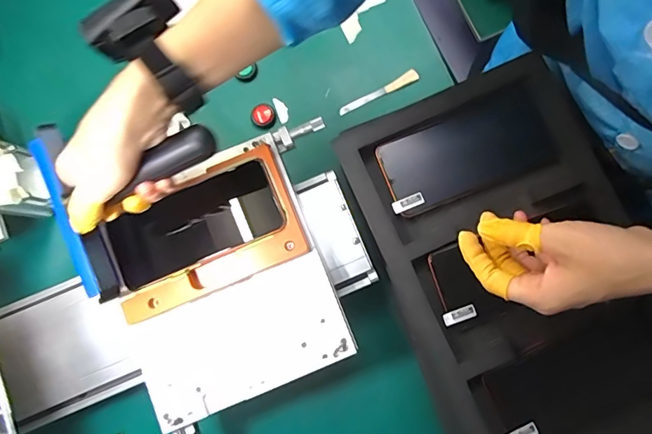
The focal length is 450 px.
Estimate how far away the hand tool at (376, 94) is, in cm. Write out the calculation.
Opposite edges: (339, 112), (418, 73)
Real size parallel to the image plane ≈ 11.8 cm
Size in pixels = √((418 - 339)² + (112 - 73)²) = 88 px
Depth = focal length × real size / size in pixels = 450 × 11.8 / 88 = 60.3 cm
